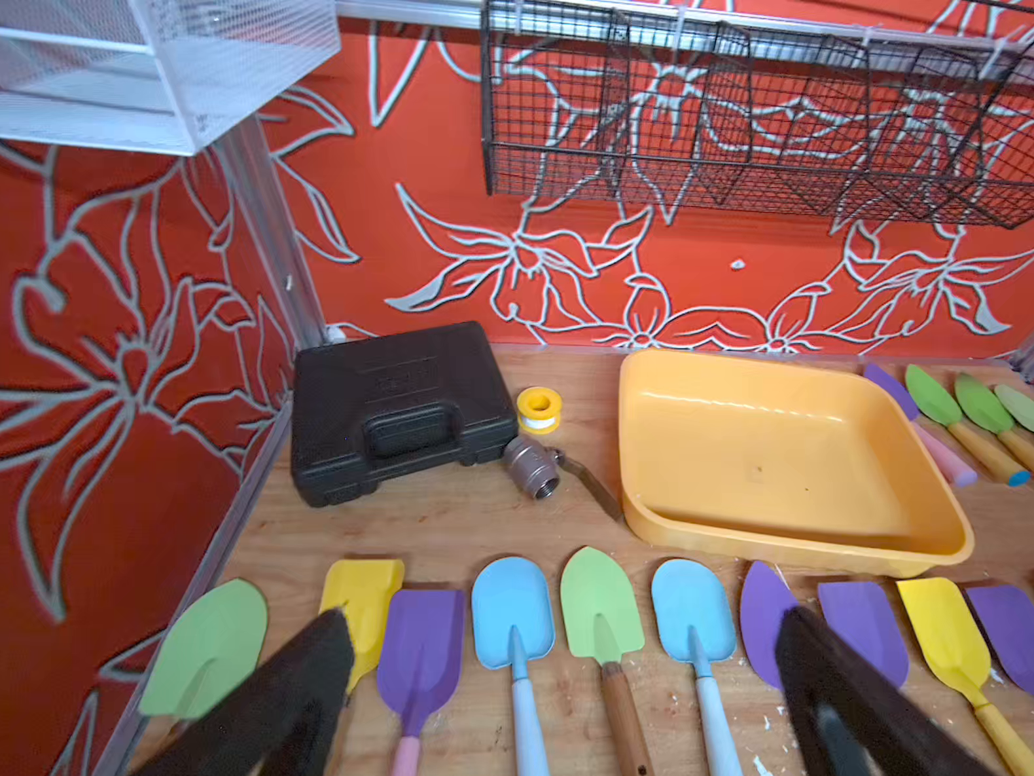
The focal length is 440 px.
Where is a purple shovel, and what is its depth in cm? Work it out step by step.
Pixel: (420, 659)
Edges: (377, 685), (454, 690)
Span in the image = √((454 - 377)² + (690 - 685)²) = 77 px
Real span ≈ 6.3 cm
Depth = focal length · real span / span in the image = 440 · 6.3 / 77 = 36.0 cm
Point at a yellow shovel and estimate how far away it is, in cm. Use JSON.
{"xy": [953, 645], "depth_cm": 41.4}
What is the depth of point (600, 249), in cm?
61.3
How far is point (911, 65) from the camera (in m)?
0.467
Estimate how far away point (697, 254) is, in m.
0.629
